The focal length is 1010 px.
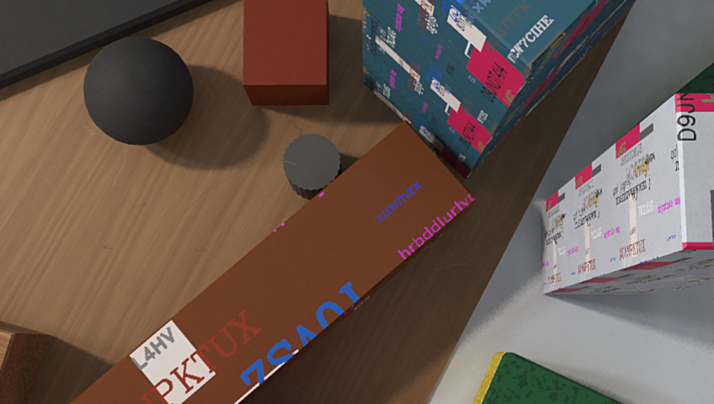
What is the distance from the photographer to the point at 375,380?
40.5 cm

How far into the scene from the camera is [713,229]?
22.9cm

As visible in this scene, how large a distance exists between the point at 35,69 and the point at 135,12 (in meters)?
0.048

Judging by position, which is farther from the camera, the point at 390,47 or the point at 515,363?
the point at 515,363

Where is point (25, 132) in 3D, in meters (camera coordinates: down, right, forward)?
(-0.029, -0.138, 0.420)

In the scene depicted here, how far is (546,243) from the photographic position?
400 millimetres

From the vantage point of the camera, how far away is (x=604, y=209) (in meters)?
0.303

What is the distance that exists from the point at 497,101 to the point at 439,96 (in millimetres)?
48

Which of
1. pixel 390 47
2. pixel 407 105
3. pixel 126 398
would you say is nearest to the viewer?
pixel 390 47

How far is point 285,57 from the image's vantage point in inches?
15.35

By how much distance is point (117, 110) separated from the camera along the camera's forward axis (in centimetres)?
38.2

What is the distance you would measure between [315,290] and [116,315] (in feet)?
0.300

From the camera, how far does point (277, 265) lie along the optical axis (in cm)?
37.2

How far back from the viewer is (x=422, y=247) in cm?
37.4

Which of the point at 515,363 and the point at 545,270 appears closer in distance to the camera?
the point at 515,363

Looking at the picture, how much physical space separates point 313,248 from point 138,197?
3.45 inches

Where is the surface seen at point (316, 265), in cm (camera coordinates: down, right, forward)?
(2.3, -1.5, 37.2)
